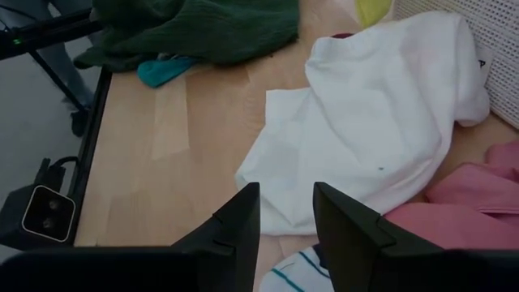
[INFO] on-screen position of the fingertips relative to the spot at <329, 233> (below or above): Above
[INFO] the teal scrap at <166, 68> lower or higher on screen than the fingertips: Higher
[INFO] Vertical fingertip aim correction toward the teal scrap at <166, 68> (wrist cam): Up
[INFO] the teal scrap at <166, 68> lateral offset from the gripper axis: 0.147 m to the left
